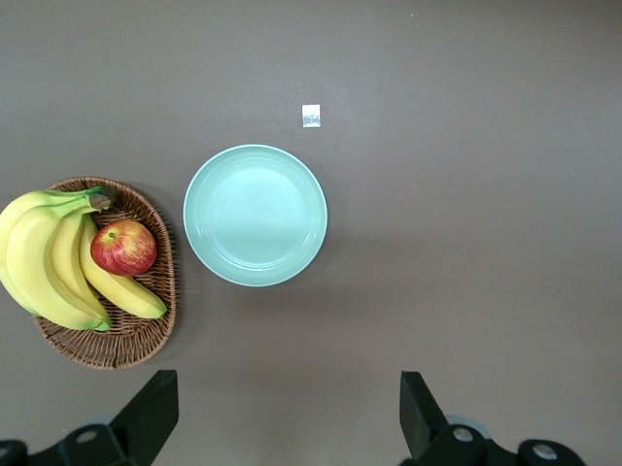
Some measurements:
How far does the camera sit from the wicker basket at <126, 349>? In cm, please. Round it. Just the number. 56
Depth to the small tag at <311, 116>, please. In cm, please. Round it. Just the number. 52
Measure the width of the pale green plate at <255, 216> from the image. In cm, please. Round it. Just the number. 20
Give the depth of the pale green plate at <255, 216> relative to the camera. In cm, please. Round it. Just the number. 54
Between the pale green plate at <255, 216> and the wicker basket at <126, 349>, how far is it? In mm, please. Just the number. 277
